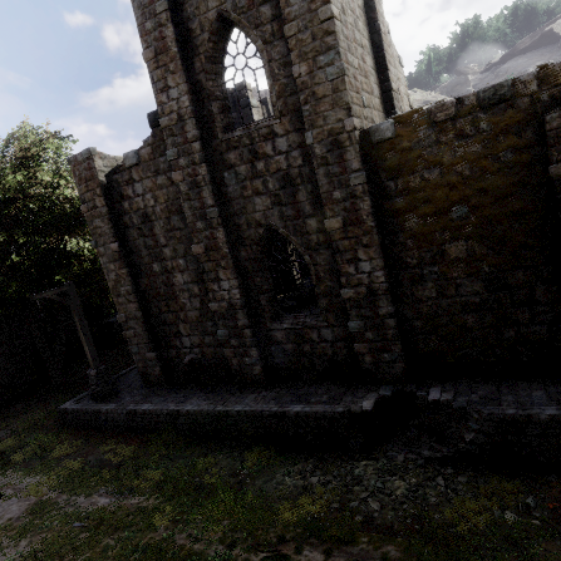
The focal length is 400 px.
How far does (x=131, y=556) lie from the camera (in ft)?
28.9

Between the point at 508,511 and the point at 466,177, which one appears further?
the point at 466,177

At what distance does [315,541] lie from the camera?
798cm

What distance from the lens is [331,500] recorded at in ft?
29.6

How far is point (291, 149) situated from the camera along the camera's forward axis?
1121cm

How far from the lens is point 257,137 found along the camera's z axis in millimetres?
11578

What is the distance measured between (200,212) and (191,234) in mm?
814

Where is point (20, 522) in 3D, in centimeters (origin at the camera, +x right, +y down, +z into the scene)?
(-678, 634, 1097)

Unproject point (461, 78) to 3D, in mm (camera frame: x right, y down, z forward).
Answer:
(34595, -38606, 74544)

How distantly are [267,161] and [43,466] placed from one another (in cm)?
1205

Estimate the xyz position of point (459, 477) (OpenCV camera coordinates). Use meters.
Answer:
(3.97, 4.33, 8.68)

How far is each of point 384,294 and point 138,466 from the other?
888 cm

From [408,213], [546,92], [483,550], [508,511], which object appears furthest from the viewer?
[408,213]

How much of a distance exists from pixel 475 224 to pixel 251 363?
26.2 ft

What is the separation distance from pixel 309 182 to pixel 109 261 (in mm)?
8576

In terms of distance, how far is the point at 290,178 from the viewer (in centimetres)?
1143

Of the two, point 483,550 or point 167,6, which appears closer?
point 483,550

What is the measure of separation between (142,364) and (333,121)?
38.3ft

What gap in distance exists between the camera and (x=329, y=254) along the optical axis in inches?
451

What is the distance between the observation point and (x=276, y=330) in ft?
42.5

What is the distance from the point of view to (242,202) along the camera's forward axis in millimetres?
12316

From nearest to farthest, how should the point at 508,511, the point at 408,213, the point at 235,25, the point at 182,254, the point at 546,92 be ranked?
the point at 508,511 < the point at 546,92 < the point at 408,213 < the point at 235,25 < the point at 182,254

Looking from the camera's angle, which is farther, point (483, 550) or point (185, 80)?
point (185, 80)
